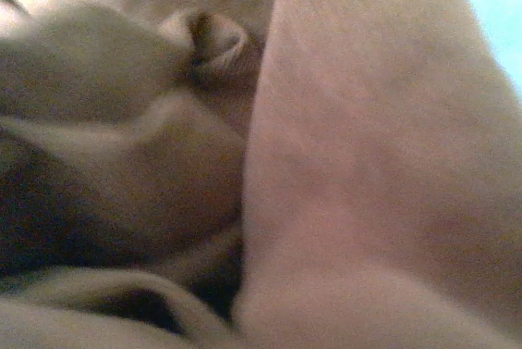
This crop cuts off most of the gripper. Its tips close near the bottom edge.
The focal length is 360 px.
please estimate depth for the cloth at 423,255
Roughly is fine. Spell it out.
=> seven centimetres
how much do we translate the arm in the plane at right angles to the fingers to target the cloth at 423,255
Roughly is fine. Spell it out.
=> right three centimetres, up three centimetres
